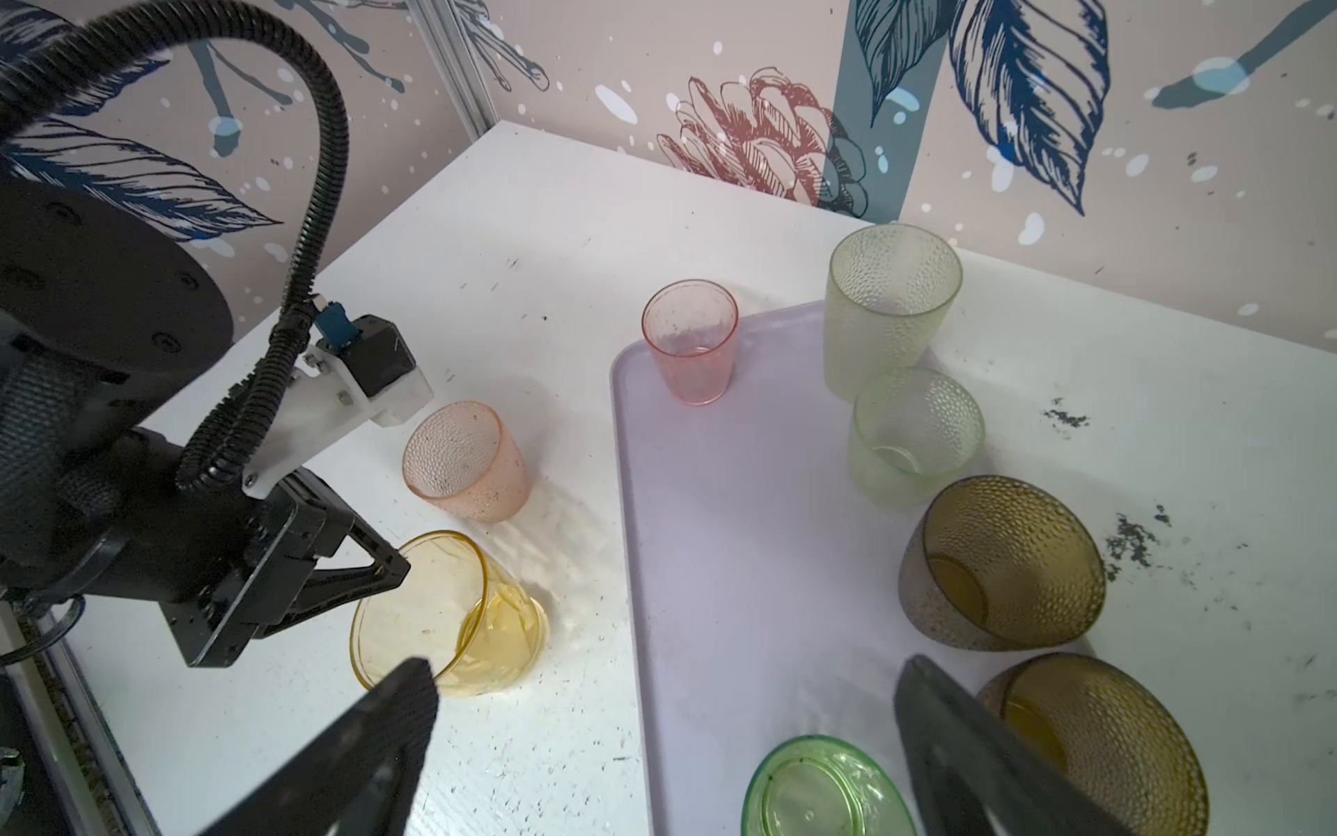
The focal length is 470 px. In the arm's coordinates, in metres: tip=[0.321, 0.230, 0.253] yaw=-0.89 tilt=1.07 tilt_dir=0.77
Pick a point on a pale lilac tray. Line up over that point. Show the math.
Pale lilac tray: pixel (777, 639)
Spot straight below the gripper: (723, 724)
Offset right in the image ≈ 0.039 m
Offset up in the image ≈ 0.044 m
Image right, in the arm's axes = (cos(yaw), sin(yaw)) = (cos(-0.89), sin(-0.89)) = (0.629, -0.777)
Image up, in the arm's axes = (-sin(yaw), cos(yaw)) = (0.777, 0.629)
Move = offset right × image right + offset up × image up = 0.039 × (0.629, -0.777) + 0.044 × (0.777, 0.629) = (0.059, -0.003) m
Goal = tip + move = (0.321, 0.230) + (0.059, -0.003) = (0.380, 0.227) m
Distance to move = √(0.059² + (-0.003)²) = 0.059 m
Lined up already (within 0.02 m)? 0.059 ≥ 0.02, so no
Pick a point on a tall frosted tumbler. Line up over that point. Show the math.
Tall frosted tumbler: pixel (893, 280)
Spot straight below the gripper: (723, 724)
Offset right in the image ≈ 0.148 m
Offset up in the image ≈ 0.254 m
Image right, in the arm's axes = (cos(yaw), sin(yaw)) = (cos(-0.89), sin(-0.89)) = (0.629, -0.777)
Image up, in the arm's axes = (-sin(yaw), cos(yaw)) = (0.777, 0.629)
Move = offset right × image right + offset up × image up = 0.148 × (0.629, -0.777) + 0.254 × (0.777, 0.629) = (0.290, 0.045) m
Goal = tip + move = (0.321, 0.230) + (0.290, 0.045) = (0.611, 0.275) m
Distance to move = √(0.290² + 0.045²) = 0.293 m
Lined up already (within 0.02 m)? 0.293 ≥ 0.02, so no
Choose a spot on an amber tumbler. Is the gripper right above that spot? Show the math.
Amber tumbler: pixel (1000, 567)
Spot straight below the gripper: (723, 724)
Offset right in the image ≈ 0.174 m
Offset up in the image ≈ 0.072 m
Image right, in the arm's axes = (cos(yaw), sin(yaw)) = (cos(-0.89), sin(-0.89)) = (0.629, -0.777)
Image up, in the arm's axes = (-sin(yaw), cos(yaw)) = (0.777, 0.629)
Move = offset right × image right + offset up × image up = 0.174 × (0.629, -0.777) + 0.072 × (0.777, 0.629) = (0.165, -0.090) m
Goal = tip + move = (0.321, 0.230) + (0.165, -0.090) = (0.486, 0.140) m
Distance to move = √(0.165² + (-0.090)²) = 0.188 m
Lined up (within 0.02 m)? 0.188 ≥ 0.02, so no
